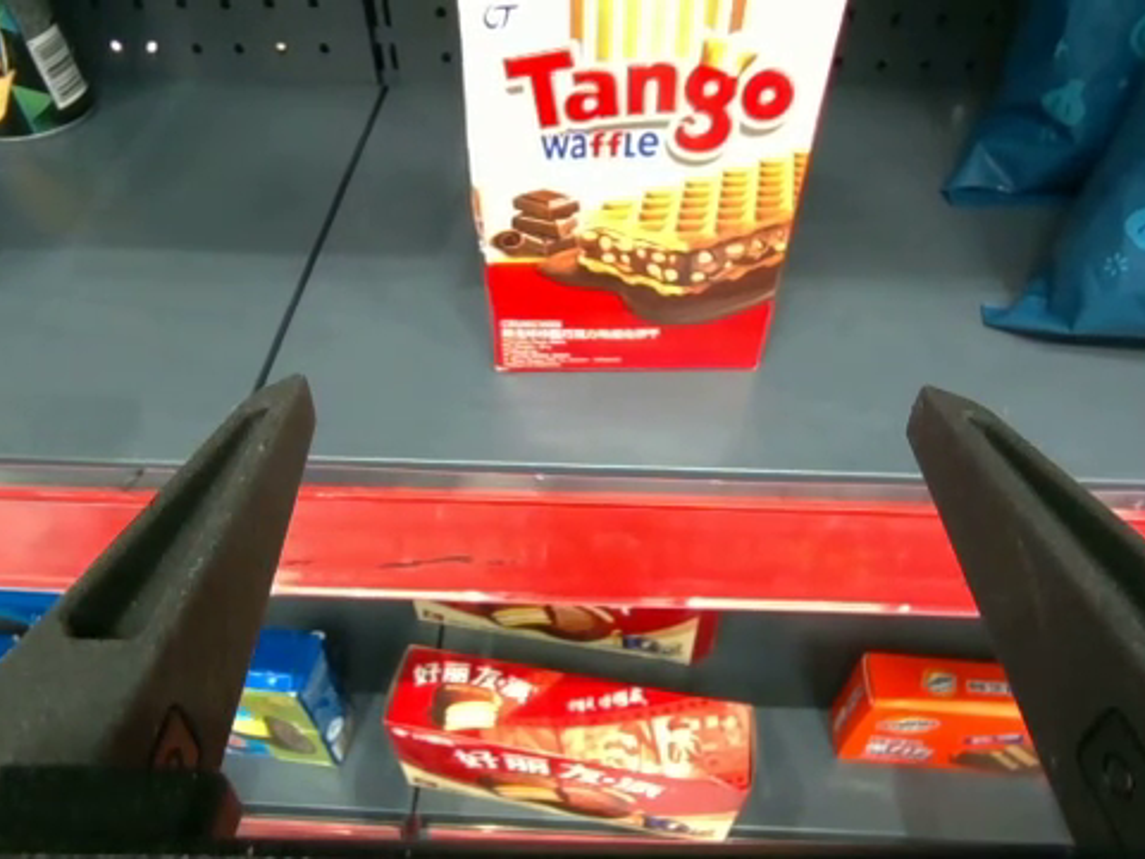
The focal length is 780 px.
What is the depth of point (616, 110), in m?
0.217
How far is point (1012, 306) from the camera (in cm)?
29.7
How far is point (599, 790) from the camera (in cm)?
51.3
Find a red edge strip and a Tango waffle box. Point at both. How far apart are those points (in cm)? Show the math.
Red edge strip: at (452, 545), depth ≈ 25.5 cm
Tango waffle box: at (642, 99), depth ≈ 21.5 cm
Offset across the image ≈ 14.2 cm
Depth offset = 25.5 - 21.5 = 4.0 cm
Distance = sqrt(offset across the image^2 + depth offset^2) = sqrt(14.2^2 + 4.0^2) = 14.8 cm
